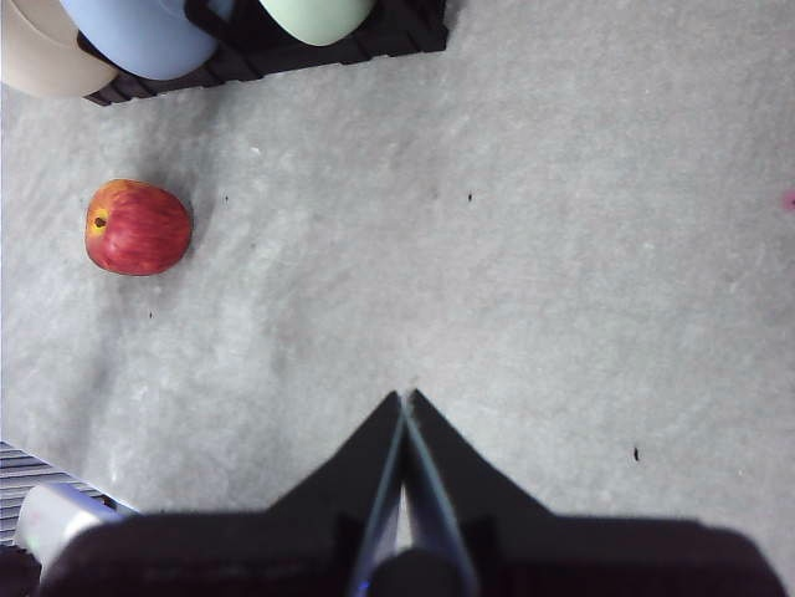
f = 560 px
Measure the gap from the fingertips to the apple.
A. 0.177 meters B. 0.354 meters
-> B
